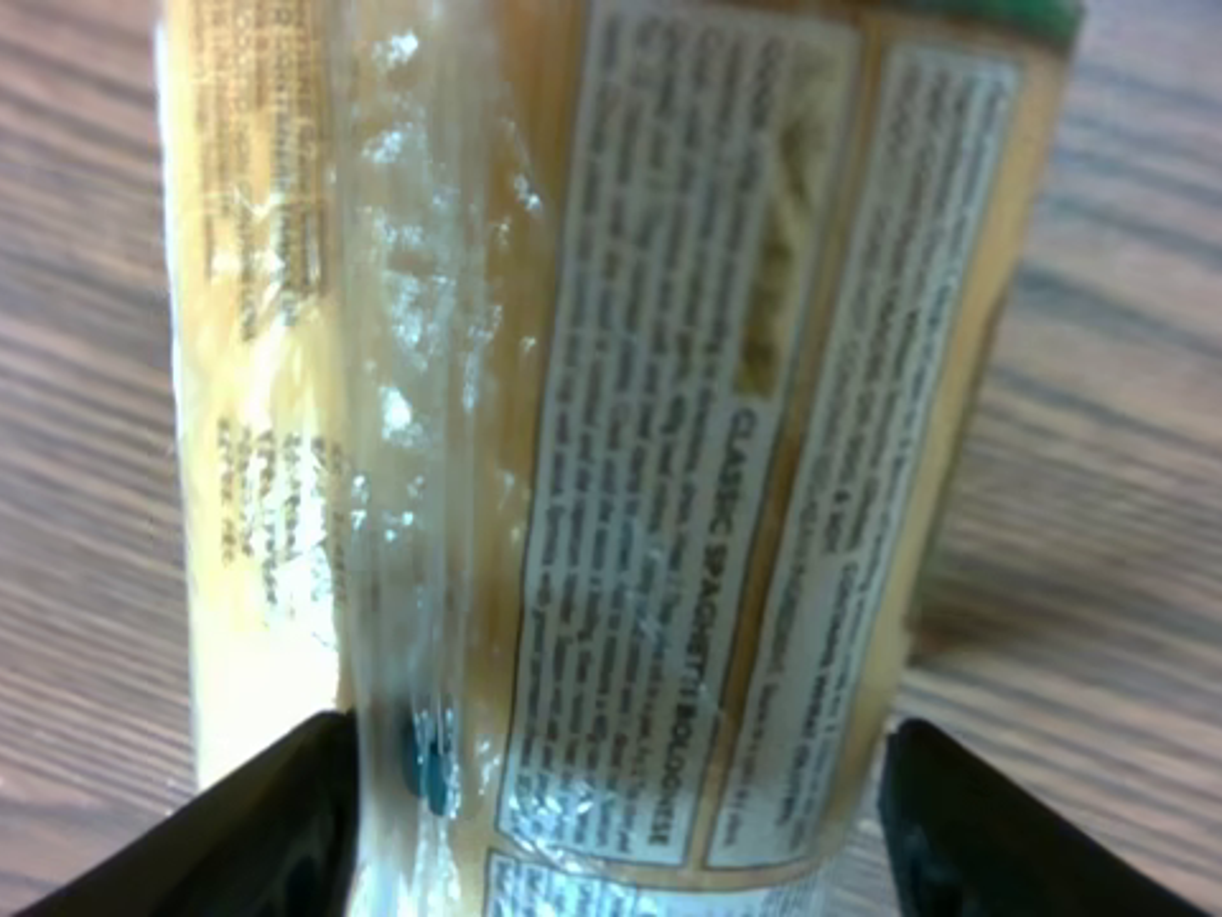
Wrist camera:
Q: Please, the length of the printed label at 945,87?
A: 79 mm
Q: camera to the printed label at 945,87 distance pls
A: 67 mm
